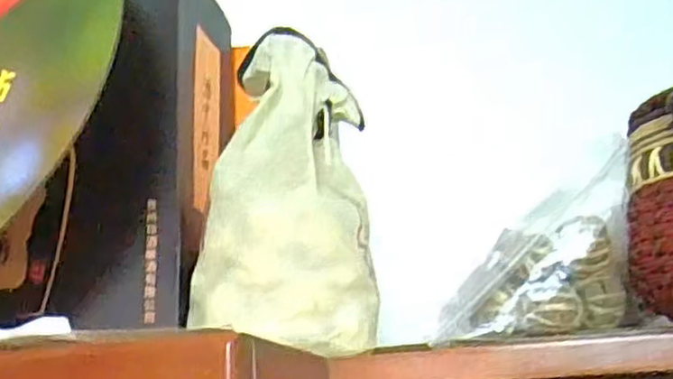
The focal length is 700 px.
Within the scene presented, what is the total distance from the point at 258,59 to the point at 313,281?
16.0cm

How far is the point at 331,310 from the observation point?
0.41m

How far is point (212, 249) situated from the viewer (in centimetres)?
42.5

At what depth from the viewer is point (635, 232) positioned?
18.35 inches

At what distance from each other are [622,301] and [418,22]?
40.4 centimetres

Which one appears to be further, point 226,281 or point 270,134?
point 270,134

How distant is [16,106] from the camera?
1.233 feet

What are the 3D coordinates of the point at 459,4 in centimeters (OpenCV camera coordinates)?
(13.8, -20.6, 78.7)

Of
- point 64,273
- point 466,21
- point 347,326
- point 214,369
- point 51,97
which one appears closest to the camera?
point 214,369

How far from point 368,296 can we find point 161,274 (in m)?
0.13

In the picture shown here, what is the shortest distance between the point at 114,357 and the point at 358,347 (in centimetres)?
17.7

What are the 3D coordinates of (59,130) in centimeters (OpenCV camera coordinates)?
(-13.8, -2.9, 35.1)

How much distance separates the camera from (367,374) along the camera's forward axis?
15.30 inches

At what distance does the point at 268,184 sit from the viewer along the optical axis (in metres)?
0.43

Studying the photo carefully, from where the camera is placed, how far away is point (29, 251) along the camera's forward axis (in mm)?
460

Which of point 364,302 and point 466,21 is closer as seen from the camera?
point 364,302

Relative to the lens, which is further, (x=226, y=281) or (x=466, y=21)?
(x=466, y=21)

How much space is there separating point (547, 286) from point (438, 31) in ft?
1.25

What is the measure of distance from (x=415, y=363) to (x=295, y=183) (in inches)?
4.96

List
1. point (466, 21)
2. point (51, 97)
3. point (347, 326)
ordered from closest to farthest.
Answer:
point (51, 97) < point (347, 326) < point (466, 21)

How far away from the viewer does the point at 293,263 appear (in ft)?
1.34

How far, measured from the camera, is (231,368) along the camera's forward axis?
25.5cm

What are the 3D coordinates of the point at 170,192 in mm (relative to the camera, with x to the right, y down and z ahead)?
(-107, 2, 457)
